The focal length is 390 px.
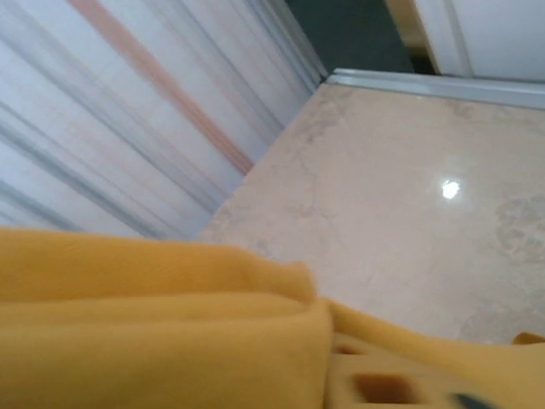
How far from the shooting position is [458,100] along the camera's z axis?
22.04 inches

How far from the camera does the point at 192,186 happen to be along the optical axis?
0.78m

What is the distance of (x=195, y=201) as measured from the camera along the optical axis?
797mm

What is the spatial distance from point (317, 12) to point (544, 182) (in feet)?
9.20

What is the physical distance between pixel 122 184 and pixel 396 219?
0.48 metres

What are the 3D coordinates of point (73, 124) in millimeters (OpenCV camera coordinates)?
(-319, -128, 638)

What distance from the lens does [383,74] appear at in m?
0.70

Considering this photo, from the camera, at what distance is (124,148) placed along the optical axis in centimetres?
69.1

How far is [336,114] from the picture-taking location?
2.333 feet

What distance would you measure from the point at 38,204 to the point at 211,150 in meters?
0.31

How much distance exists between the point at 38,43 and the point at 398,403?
686 mm

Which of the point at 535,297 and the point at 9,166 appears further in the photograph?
the point at 9,166

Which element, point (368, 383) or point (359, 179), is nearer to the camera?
point (368, 383)

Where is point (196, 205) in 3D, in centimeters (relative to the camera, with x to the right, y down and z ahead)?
(-15.5, 0.3, 80.1)

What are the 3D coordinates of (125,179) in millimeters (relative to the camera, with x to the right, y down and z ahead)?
(-263, -45, 708)

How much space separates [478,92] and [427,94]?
7.9 centimetres

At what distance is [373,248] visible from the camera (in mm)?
499

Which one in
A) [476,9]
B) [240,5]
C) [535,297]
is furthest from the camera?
[240,5]

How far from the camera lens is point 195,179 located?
782 mm

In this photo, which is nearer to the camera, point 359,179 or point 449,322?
point 449,322

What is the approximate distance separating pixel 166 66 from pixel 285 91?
0.25m

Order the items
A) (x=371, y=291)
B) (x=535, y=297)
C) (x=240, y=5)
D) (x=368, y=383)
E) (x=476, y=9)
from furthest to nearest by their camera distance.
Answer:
1. (x=240, y=5)
2. (x=476, y=9)
3. (x=371, y=291)
4. (x=535, y=297)
5. (x=368, y=383)

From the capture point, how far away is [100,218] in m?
0.71
